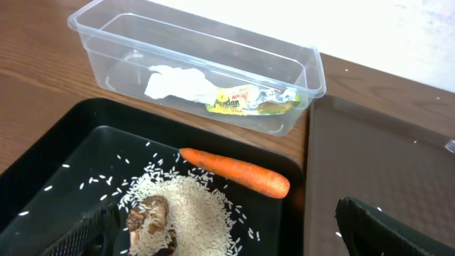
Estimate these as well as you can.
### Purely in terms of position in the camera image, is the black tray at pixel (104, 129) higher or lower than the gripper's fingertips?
higher

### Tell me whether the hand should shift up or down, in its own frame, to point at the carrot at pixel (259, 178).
down

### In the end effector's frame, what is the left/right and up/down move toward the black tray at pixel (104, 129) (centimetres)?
15.9cm left and 5.8cm down

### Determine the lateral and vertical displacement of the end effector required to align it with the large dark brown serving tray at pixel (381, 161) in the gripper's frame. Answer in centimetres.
24.2cm right and 13.4cm down

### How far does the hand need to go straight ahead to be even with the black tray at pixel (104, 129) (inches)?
7.6in

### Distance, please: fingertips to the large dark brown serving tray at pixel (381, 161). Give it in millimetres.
362mm

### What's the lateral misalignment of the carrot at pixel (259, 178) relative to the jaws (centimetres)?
3.5cm right

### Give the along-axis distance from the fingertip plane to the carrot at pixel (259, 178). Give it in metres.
0.141m

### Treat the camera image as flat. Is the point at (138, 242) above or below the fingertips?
below

